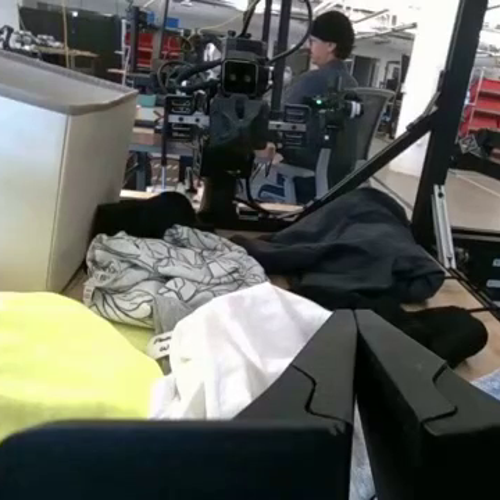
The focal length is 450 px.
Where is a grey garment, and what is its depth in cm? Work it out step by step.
Location: (154, 277)
Opposite edges: (85, 289), (260, 267)
Span in pixels = √((260 - 85)² + (289 - 267)²) = 176 px
Physical span ≈ 17.9 cm
Depth = focal length × physical span / span in pixels = 450 × 17.9 / 176 = 45.8 cm
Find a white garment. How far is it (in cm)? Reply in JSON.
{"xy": [240, 338], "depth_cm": 34.4}
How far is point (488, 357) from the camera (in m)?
0.493
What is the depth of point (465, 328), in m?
0.462
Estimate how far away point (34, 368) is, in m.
0.297
